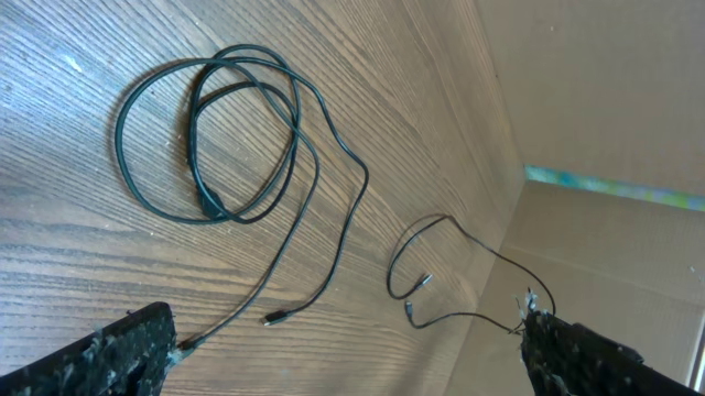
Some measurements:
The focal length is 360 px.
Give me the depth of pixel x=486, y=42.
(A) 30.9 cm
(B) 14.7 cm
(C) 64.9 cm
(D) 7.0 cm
C
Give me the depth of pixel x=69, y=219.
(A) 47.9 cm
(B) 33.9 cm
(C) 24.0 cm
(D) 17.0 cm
C
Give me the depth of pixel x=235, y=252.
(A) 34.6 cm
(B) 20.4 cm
A
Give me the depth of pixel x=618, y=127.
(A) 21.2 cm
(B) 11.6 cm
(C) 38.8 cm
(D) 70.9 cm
D
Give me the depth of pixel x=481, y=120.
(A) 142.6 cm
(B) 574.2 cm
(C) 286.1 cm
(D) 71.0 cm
D
